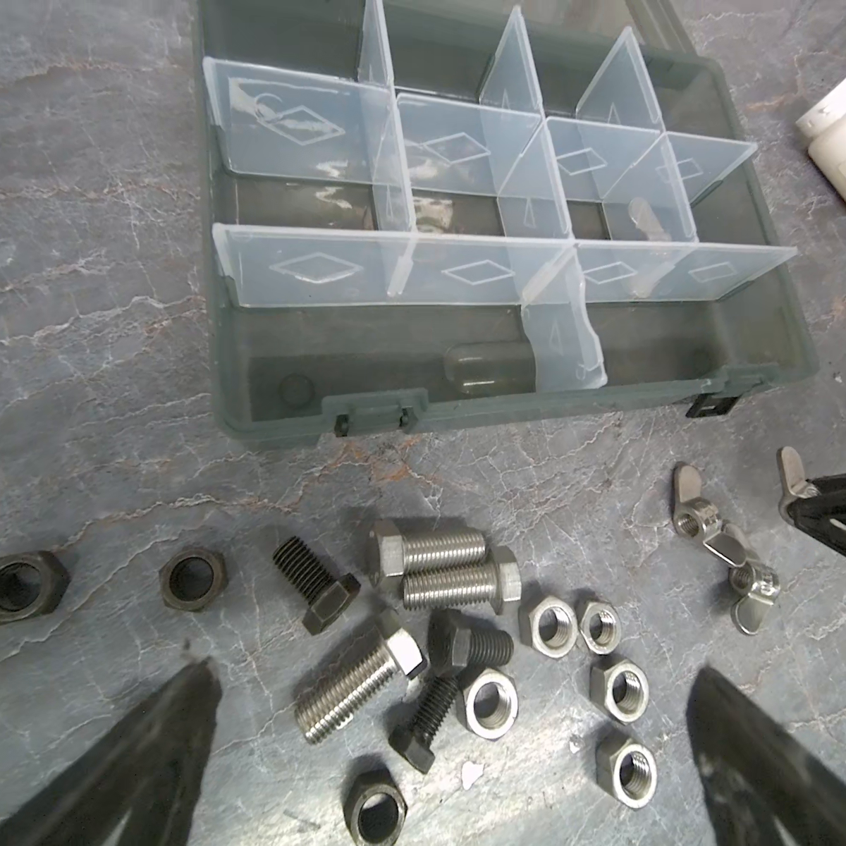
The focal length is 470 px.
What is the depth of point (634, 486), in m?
0.257
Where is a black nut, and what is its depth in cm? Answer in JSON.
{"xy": [23, 583], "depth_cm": 16.4}
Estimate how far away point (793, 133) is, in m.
0.390
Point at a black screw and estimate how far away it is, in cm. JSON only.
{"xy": [329, 594], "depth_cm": 17.6}
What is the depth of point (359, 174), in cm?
23.9
